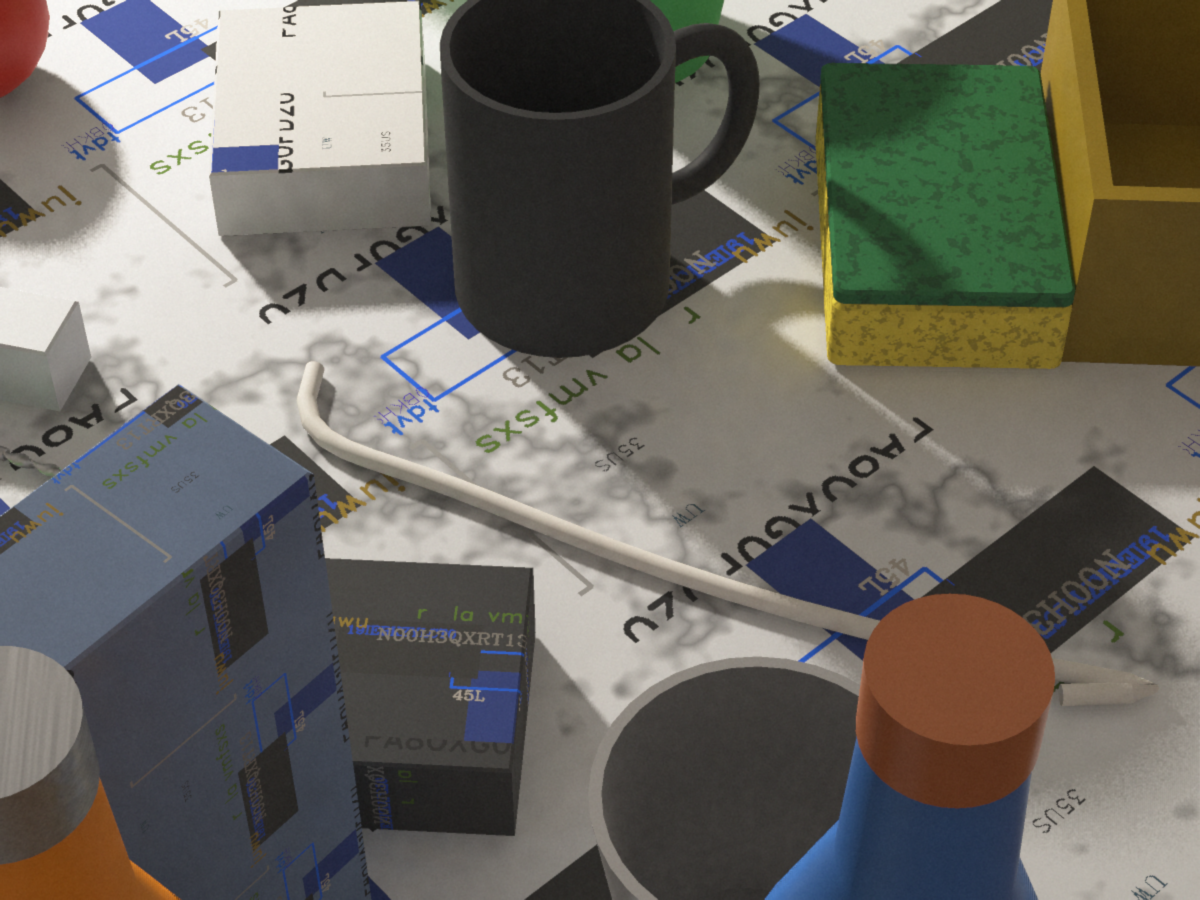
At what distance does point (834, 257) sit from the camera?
0.73m

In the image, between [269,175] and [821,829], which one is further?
[269,175]

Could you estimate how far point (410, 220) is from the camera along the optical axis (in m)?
0.79

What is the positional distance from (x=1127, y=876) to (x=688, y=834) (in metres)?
0.12

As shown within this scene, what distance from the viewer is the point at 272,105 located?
2.587ft

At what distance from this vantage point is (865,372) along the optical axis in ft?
2.43

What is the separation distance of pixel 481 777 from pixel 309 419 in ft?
0.52

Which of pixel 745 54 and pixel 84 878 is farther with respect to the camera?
pixel 745 54

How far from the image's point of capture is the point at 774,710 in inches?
22.40

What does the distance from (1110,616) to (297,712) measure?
260 millimetres

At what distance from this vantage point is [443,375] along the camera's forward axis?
29.19 inches

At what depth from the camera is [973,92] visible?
783 mm

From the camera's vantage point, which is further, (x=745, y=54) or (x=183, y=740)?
(x=745, y=54)

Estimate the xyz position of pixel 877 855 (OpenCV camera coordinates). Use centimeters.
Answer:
(4.6, 6.7, 39.3)

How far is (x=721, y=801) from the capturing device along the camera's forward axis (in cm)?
58.8

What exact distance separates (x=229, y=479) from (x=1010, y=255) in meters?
0.33

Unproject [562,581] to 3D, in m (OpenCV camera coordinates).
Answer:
(-0.011, 0.038, 0.684)

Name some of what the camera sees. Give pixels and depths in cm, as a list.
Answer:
- sponge (940, 217): 74.1 cm
- mug (573, 178): 69.3 cm
